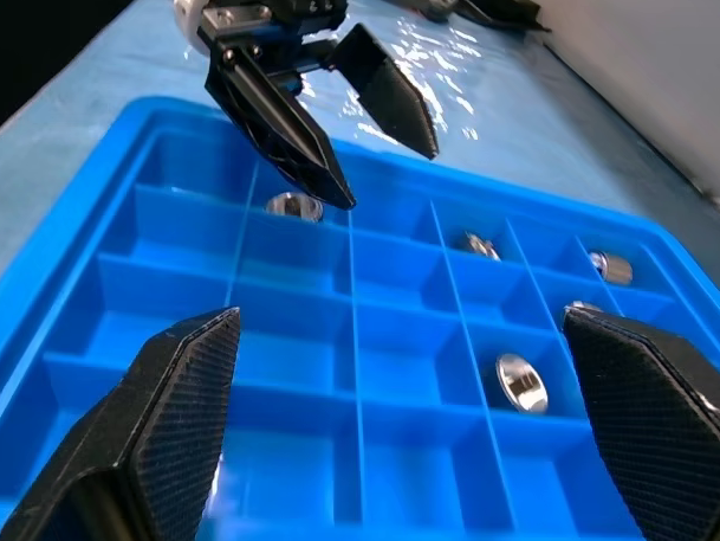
Now find how far the spot at pixel x=615, y=296 is from the spot at pixel x=559, y=276. Measure in mm. A rough figure will do. Number only.
44
The spot at pixel x=114, y=239 and the spot at pixel x=701, y=535: which one is nearer to the camera?
spot at pixel x=701, y=535
From this vantage point, how far off is the spot at pixel x=615, y=296? Measure in mm. A rough figure will do. Number only.
286
How far is the spot at pixel x=524, y=55 from where the picture was taken? Measure in mm. A rough figure will do. Number only.
841
Depth of the spot at pixel x=174, y=223 from the viewer? Measure in mm. A rough figure will do. Number only.
227
Camera distance of the spot at pixel x=559, y=276? Measure in mm. A rough figure will do. Number only.
272
From the camera's point of view, is the spot at pixel x=65, y=194 more than 290 millimeters away?
no
